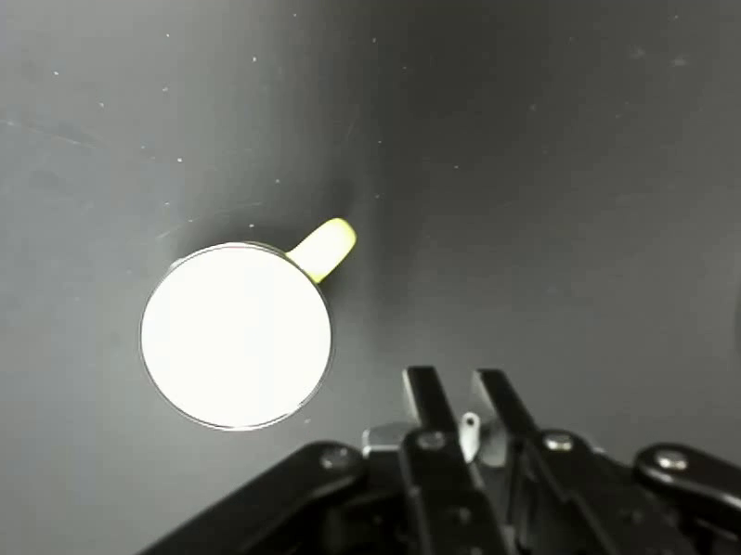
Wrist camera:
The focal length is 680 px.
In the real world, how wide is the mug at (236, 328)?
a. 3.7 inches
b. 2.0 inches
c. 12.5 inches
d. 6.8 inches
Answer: a
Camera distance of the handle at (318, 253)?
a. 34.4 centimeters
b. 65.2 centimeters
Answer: a
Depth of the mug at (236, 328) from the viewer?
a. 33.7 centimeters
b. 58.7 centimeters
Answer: a
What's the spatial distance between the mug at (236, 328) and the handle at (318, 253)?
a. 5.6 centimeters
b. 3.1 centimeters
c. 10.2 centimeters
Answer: a
